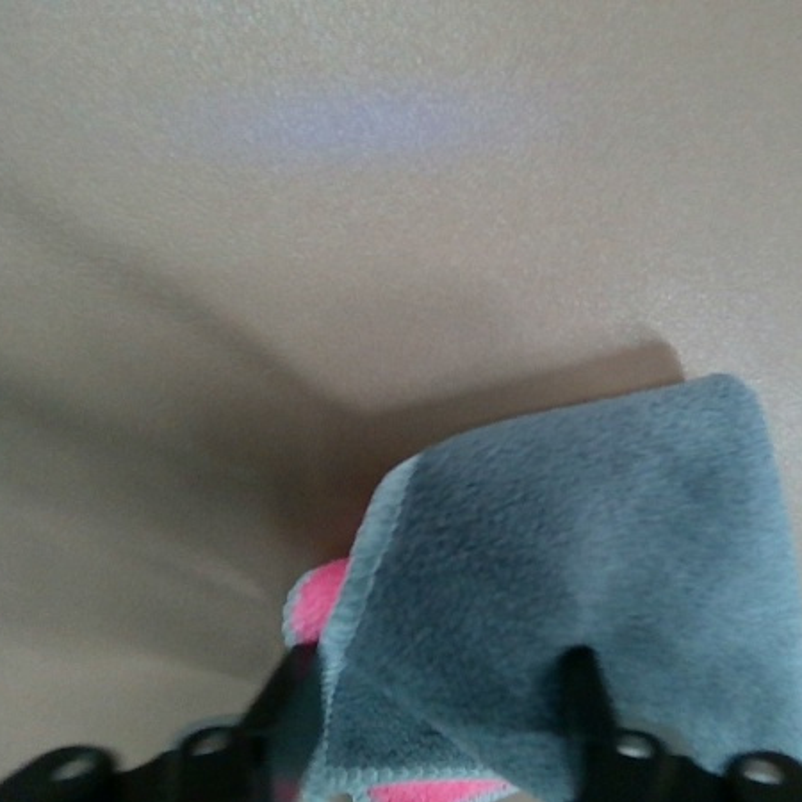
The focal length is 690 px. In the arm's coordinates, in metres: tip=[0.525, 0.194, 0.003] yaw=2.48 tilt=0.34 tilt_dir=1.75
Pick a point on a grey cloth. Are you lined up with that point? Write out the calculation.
Grey cloth: at (617, 526)
Where the gripper would land: (447, 681)
Error right in the picture ≈ 0.037 m
Error up in the picture ≈ 0.040 m
Picture right, in the arm's axes = (cos(yaw), sin(yaw)) = (cos(2.48), sin(2.48)) = (-0.789, 0.614)
Picture up, in the arm's axes = (-sin(yaw), cos(yaw)) = (-0.614, -0.789)
Move = error right × picture right + error up × picture up = 0.037 × (-0.789, 0.614) + 0.040 × (-0.614, -0.789) = (-0.054, -0.009) m
Target = tip + move = (0.525, 0.194) + (-0.054, -0.009) = (0.471, 0.185) m
Distance to move = √((-0.054)² + (-0.009)²) = 0.055 m
Lined up (within 0.02 m)? 0.055 ≥ 0.02, so no
